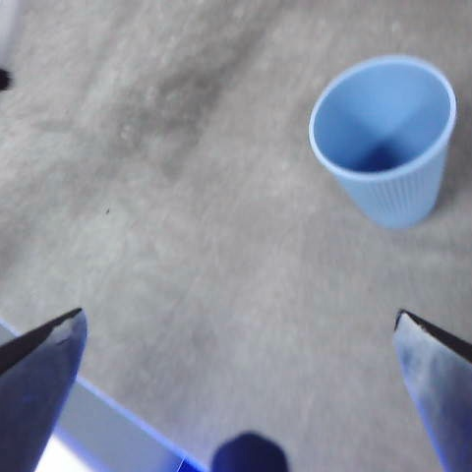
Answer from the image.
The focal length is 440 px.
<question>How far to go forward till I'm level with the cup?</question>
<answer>21 cm</answer>
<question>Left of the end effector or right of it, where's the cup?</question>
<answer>right</answer>
